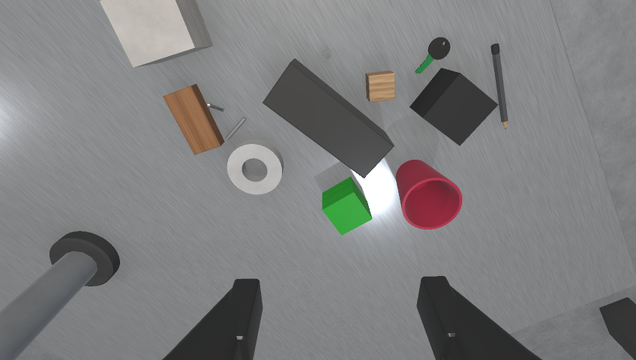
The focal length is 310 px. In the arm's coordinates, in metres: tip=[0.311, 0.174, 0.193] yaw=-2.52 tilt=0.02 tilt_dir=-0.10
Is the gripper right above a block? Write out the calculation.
Block: pixel (328, 118)
Going straight down, the gripper lands at: (326, 106)
Gap right in the image ≈ 0.002 m
Gap up in the image ≈ -0.013 m
Image right, in the arm's axes = (cos(yaw), sin(yaw)) = (cos(-2.52), sin(-2.52)) = (-0.813, -0.582)
Image up, in the arm's axes = (-sin(yaw), cos(yaw)) = (0.582, -0.813)
Move = gap right × image right + gap up × image up = 0.002 × (-0.813, -0.582) + (-0.013) × (0.582, -0.813) = (-0.009, 0.009) m
Goal = tip + move = (0.311, 0.174) + (-0.009, 0.009) = (0.302, 0.183) m
Length of the move = √((-0.009)² + 0.009²) = 0.013 m
Lined up (within 0.02 m)? 0.013 < 0.02, so yes
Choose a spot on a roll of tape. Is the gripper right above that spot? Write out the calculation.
Roll of tape: pixel (247, 177)
Going straight down, the gripper lands at: (326, 106)
Gap right in the image ≈ -0.101 m
Gap up in the image ≈ -0.098 m
Image right, in the arm's axes = (cos(yaw), sin(yaw)) = (cos(-2.52), sin(-2.52)) = (-0.813, -0.582)
Image up, in the arm's axes = (-sin(yaw), cos(yaw)) = (0.582, -0.813)
Move = gap right × image right + gap up × image up = -0.101 × (-0.813, -0.582) + (-0.098) × (0.582, -0.813) = (0.025, 0.138) m
Goal = tip + move = (0.311, 0.174) + (0.025, 0.138) = (0.336, 0.312) m
Length of the move = √(0.025² + 0.138²) = 0.140 m
Lined up (within 0.02 m)? 0.140 ≥ 0.02, so no
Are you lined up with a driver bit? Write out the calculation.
Driver bit: pixel (235, 128)
Going straight down, the gripper lands at: (326, 106)
Gap right in the image ≈ -0.110 m
Gap up in the image ≈ -0.037 m
Image right, in the arm's axes = (cos(yaw), sin(yaw)) = (cos(-2.52), sin(-2.52)) = (-0.813, -0.582)
Image up, in the arm's axes = (-sin(yaw), cos(yaw)) = (0.582, -0.813)
Move = gap right × image right + gap up × image up = -0.110 × (-0.813, -0.582) + (-0.037) × (0.582, -0.813) = (0.068, 0.094) m
Goal = tip + move = (0.311, 0.174) + (0.068, 0.094) = (0.379, 0.268) m
Length of the move = √(0.068² + 0.094²) = 0.116 m
Lined up (within 0.02 m)? 0.116 ≥ 0.02, so no
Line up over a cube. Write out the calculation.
Cube: pixel (380, 85)
Going straight down, the gripper lands at: (326, 106)
Gap right in the image ≈ 0.058 m
Gap up in the image ≈ 0.016 m
Image right, in the arm's axes = (cos(yaw), sin(yaw)) = (cos(-2.52), sin(-2.52)) = (-0.813, -0.582)
Image up, in the arm's axes = (-sin(yaw), cos(yaw)) = (0.582, -0.813)
Move = gap right × image right + gap up × image up = 0.058 × (-0.813, -0.582) + 0.016 × (0.582, -0.813) = (-0.038, -0.047) m
Goal = tip + move = (0.311, 0.174) + (-0.038, -0.047) = (0.273, 0.127) m
Length of the move = √((-0.038)² + (-0.047)²) = 0.060 m
Lined up to begin with (within 0.02 m)? 0.060 ≥ 0.02, so no
